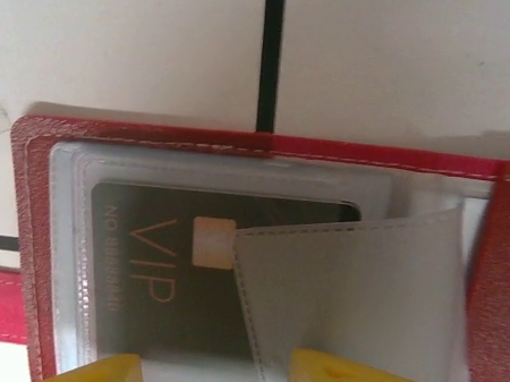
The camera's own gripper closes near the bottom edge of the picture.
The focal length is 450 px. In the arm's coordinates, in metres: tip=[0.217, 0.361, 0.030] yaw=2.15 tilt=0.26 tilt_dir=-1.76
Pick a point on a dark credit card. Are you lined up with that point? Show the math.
Dark credit card: at (149, 263)
Going straight down, the gripper lands at: (219, 359)
Offset right in the picture ≈ -0.015 m
Offset up in the picture ≈ 0.022 m
Picture right, in the arm's axes = (cos(yaw), sin(yaw)) = (cos(2.15), sin(2.15)) = (-0.547, 0.837)
Picture up, in the arm's axes = (-sin(yaw), cos(yaw)) = (-0.837, -0.547)
Move = offset right × picture right + offset up × picture up = -0.015 × (-0.547, 0.837) + 0.022 × (-0.837, -0.547) = (-0.010, -0.025) m
Goal = tip + move = (0.217, 0.361) + (-0.010, -0.025) = (0.207, 0.336) m
Length of the move = √((-0.010)² + (-0.025)²) = 0.027 m
Lined up (within 0.02 m)? 0.027 ≥ 0.02, so no
